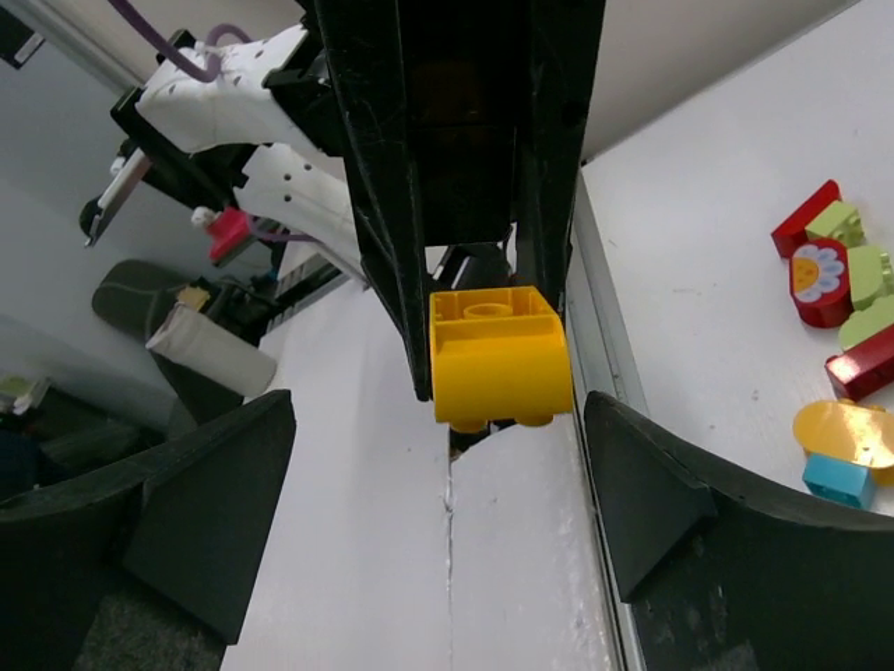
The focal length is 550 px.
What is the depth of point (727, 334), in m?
0.461
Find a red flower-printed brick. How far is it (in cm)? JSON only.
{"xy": [817, 273], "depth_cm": 40.6}
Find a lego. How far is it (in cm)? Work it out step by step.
Location: (499, 366)
Edge pixels: (431, 365), (567, 352)
Size in the image = sqrt((567 - 431)^2 + (365 - 352)^2) = 137 px
Real size ≈ 3.1 cm
Depth = focal length * real size / size in the image = 550 * 3.1 / 137 = 12.4 cm
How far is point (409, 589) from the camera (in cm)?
52.9
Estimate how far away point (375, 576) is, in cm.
56.7
